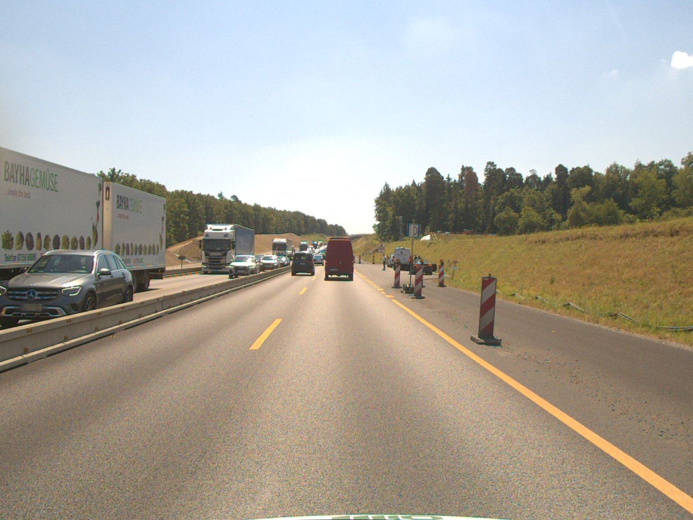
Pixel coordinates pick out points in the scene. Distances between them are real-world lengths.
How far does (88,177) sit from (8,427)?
17911 mm

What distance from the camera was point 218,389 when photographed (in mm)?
8291

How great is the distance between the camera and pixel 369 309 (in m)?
21.1

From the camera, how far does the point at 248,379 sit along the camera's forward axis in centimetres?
899

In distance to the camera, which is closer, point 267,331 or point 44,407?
point 44,407

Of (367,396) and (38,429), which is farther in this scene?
(367,396)

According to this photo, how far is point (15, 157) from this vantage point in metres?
17.7

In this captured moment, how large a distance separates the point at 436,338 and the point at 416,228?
17912 millimetres

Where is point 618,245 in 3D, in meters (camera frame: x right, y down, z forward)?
(12.63, -0.63, 32.38)

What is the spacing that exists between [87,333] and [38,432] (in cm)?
658

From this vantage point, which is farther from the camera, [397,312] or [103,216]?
[103,216]

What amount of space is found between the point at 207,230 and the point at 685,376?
171ft

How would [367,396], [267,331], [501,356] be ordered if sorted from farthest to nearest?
[267,331]
[501,356]
[367,396]

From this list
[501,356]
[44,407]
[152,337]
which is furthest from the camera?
[152,337]

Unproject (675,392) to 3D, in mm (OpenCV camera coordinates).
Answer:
(3980, 1533, 8459)

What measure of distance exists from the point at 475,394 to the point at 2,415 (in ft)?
16.5

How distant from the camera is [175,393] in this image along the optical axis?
26.1 feet

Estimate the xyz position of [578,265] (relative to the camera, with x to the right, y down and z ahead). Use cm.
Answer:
(1123, 25, 3384)

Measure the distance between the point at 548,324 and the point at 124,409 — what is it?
12409mm

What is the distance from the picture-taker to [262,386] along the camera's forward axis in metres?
8.56

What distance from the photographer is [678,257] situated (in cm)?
2515

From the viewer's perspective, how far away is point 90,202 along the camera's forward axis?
76.1ft

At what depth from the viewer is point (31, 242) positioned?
18.9 metres
